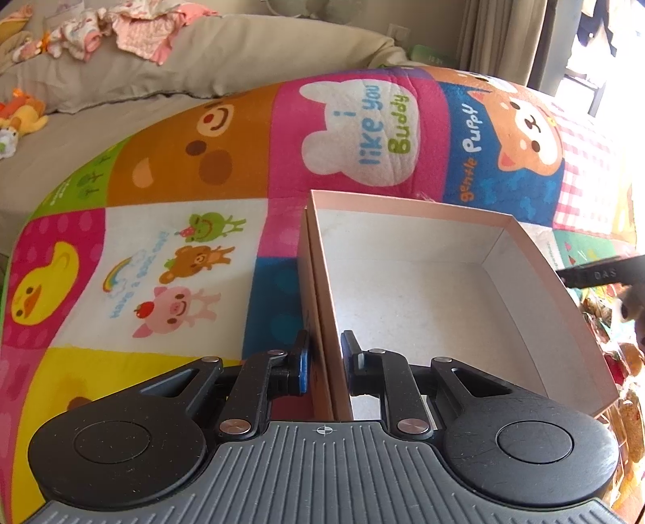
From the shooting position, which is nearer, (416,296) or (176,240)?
(416,296)

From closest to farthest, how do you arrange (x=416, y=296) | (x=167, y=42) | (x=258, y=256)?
(x=416, y=296)
(x=258, y=256)
(x=167, y=42)

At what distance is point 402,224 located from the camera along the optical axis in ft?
0.705

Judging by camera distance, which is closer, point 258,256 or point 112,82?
point 258,256

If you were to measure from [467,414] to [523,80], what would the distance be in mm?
811

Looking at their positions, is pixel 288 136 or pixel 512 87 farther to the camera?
pixel 512 87

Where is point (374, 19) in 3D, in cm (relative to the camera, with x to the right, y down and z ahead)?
(17.5, -87.8, 79.2)

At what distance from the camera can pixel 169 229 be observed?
295mm

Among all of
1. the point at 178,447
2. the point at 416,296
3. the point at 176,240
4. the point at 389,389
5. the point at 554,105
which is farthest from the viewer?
the point at 554,105

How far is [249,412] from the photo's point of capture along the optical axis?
0.211 ft

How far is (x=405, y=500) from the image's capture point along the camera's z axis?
1.56 inches

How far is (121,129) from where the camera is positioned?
600 mm

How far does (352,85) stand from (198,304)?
287 mm

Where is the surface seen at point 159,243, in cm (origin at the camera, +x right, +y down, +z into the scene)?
(-17.5, -2.5, 28.6)

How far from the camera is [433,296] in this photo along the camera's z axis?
0.715ft

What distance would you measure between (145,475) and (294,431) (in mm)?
35

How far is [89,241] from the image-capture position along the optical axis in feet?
0.915

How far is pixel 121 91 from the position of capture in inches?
28.46

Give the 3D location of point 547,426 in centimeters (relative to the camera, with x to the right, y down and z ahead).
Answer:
(5.3, 3.8, 5.0)

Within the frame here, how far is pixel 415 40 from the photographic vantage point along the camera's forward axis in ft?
2.768

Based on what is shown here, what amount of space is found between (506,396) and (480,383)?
13 millimetres

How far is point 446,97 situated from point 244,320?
332mm

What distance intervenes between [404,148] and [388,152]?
0.019 meters
